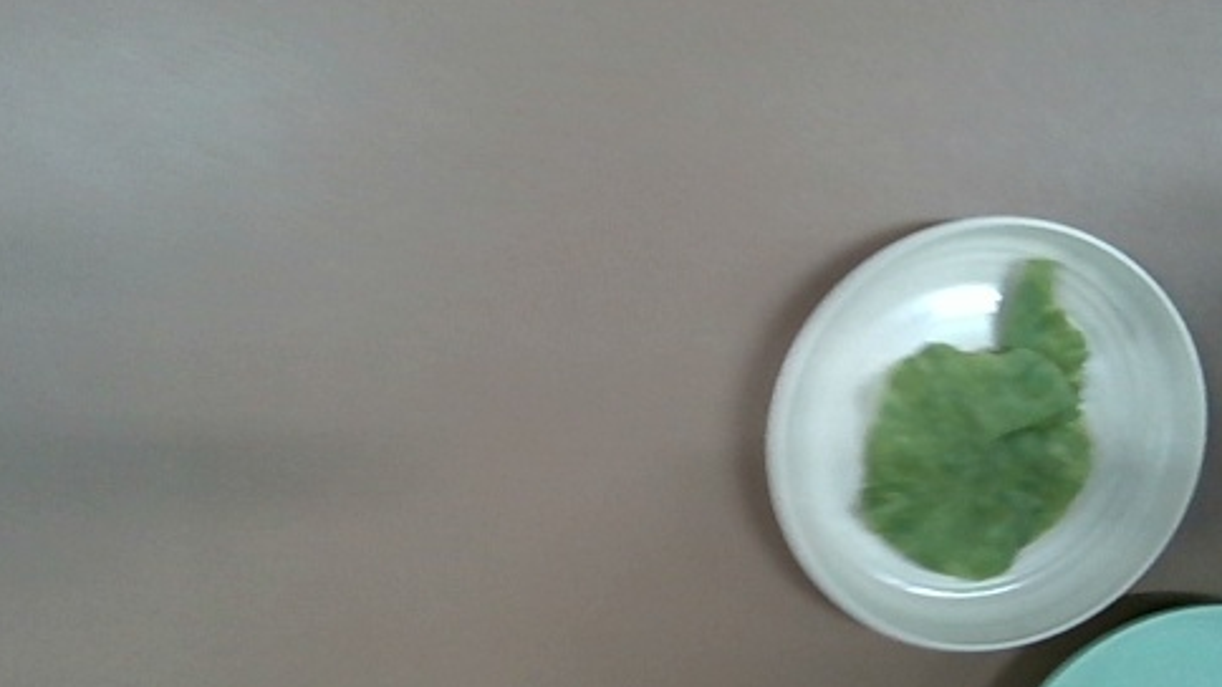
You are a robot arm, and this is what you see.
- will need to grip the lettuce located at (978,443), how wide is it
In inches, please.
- Around 4.5 inches.
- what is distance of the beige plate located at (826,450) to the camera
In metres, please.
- Around 0.433 metres.
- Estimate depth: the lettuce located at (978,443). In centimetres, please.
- Around 43.5 centimetres.
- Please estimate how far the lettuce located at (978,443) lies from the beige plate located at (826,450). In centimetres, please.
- Around 6.8 centimetres.
